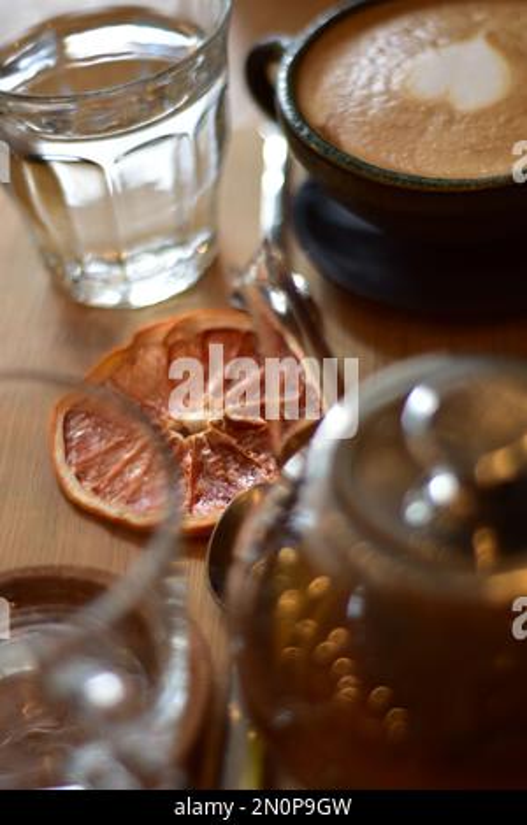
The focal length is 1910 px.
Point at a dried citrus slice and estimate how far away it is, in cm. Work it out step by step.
Pixel: (192, 439)
Opposite edges: (76, 502), (283, 343)
Apparent size = sqrt((283 - 76)**2 + (502 - 343)**2) = 261 px
Physical size ~ 8.3 cm
Depth = focal length * physical size / apparent size = 1910 * 8.3 / 261 = 60.7 cm
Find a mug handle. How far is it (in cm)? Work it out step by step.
Pixel: (264, 71)
Opposite edges: (262, 109), (269, 37)
Apparent size = sqrt((269 - 262)**2 + (109 - 37)**2) = 72 px
Physical size ~ 2.6 cm
Depth = focal length * physical size / apparent size = 1910 * 2.6 / 72 = 69.0 cm
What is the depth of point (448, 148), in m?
0.63
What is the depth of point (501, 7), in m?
0.69
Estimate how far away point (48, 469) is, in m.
0.61
